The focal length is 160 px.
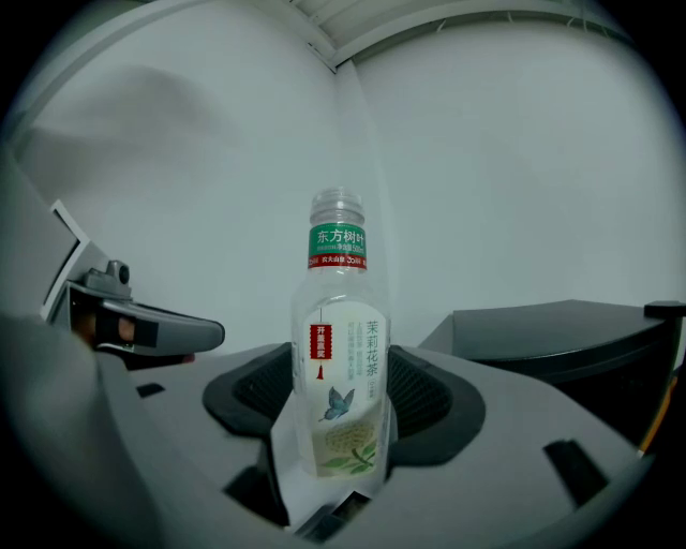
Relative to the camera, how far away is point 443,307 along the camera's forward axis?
42.9cm

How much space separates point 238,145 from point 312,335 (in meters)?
0.451

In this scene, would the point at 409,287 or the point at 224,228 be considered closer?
the point at 224,228

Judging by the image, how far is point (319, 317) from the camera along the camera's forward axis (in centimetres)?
7.6

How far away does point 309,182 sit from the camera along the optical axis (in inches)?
18.70

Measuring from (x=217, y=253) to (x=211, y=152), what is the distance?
220mm

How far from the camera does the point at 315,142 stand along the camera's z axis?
0.510 metres

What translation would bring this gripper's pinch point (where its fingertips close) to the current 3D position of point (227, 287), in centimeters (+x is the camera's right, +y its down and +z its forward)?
(-21.4, -1.6, 16.6)

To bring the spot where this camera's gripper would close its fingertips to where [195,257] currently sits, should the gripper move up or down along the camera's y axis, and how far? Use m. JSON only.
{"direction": "up", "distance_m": 0.072}

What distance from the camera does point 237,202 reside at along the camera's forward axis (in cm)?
29.5

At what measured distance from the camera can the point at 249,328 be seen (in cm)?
29.6

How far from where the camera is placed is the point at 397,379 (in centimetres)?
7.4

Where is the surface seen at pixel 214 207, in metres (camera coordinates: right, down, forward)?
(-0.249, -0.120, 0.256)

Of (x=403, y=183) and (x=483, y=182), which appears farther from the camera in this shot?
(x=403, y=183)

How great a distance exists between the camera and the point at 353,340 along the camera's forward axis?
7.4 centimetres

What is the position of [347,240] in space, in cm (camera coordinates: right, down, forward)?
(0.3, -1.7, 9.4)

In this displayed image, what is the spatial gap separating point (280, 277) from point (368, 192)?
416mm

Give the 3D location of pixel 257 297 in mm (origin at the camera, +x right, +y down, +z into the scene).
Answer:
(-182, 62, 321)

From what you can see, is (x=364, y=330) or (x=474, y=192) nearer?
(x=364, y=330)

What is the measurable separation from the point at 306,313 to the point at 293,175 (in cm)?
47.2

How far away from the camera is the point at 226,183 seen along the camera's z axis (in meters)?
0.274

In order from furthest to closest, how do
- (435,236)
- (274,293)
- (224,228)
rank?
(435,236), (274,293), (224,228)

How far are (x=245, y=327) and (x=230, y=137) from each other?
43.1 cm

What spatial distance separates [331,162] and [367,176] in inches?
6.25

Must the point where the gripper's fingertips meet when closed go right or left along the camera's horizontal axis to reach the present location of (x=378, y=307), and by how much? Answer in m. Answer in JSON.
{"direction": "right", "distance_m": 0.026}

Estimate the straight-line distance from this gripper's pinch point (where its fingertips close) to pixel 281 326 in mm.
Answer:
299

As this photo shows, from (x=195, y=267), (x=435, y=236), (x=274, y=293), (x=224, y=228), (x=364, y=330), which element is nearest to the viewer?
(x=364, y=330)
